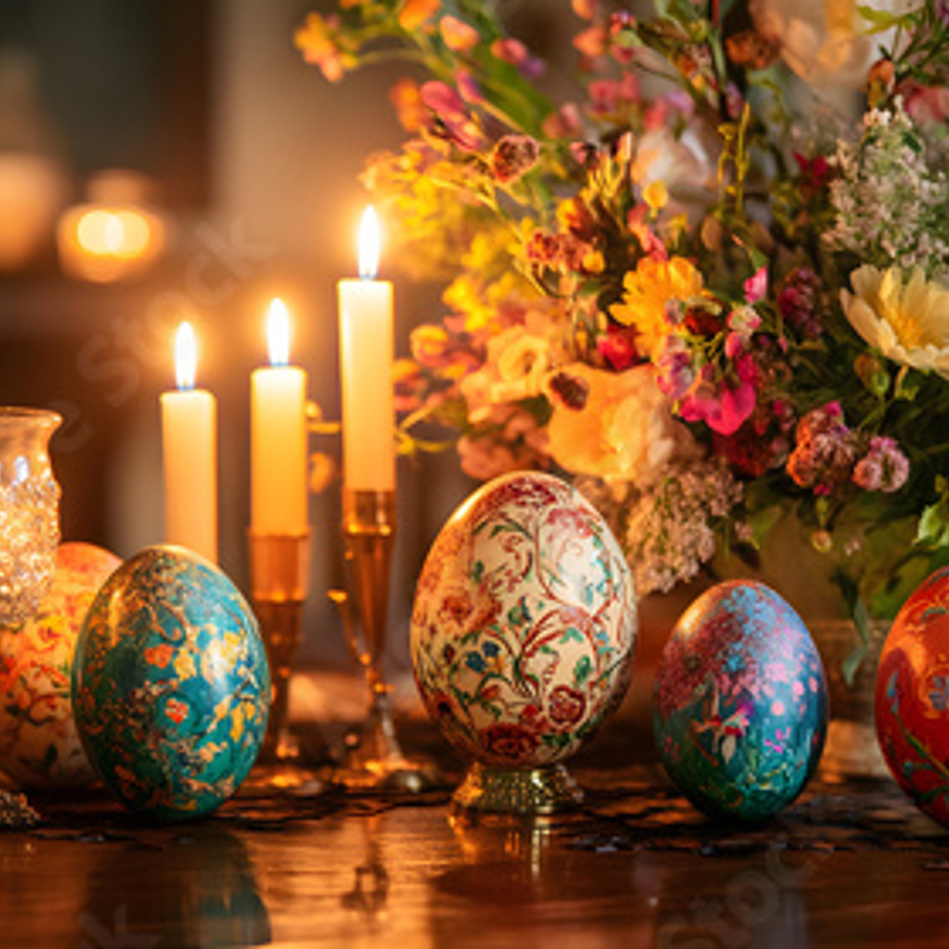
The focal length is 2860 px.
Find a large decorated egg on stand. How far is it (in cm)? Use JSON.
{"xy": [523, 638], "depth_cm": 83.7}
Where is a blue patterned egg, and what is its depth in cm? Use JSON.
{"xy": [171, 686], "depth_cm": 82.7}
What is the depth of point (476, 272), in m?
0.982
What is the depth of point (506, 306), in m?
0.955
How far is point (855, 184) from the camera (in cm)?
87.6
